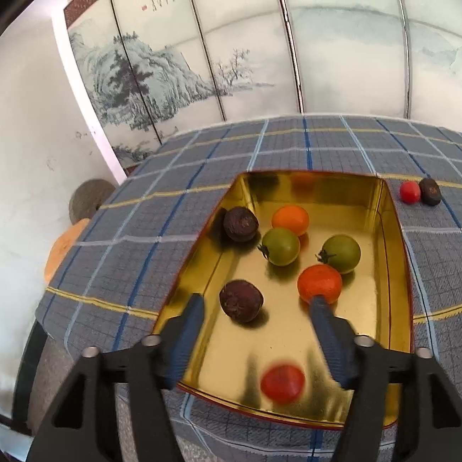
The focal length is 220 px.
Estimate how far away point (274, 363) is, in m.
0.154
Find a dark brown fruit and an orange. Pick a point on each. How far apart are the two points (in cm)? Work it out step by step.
Dark brown fruit: pixel (240, 297), depth ≈ 17.0 cm
Orange: pixel (319, 279), depth ≈ 16.4 cm
Offset in the image plane ≈ 6.4 cm
Depth offset = 17.0 - 16.4 = 0.6 cm
Total distance = sqrt(offset in the image plane^2 + depth offset^2) = sqrt(6.4^2 + 0.6^2) = 6.4 cm
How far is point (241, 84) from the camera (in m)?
0.872
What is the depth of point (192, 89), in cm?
97.4
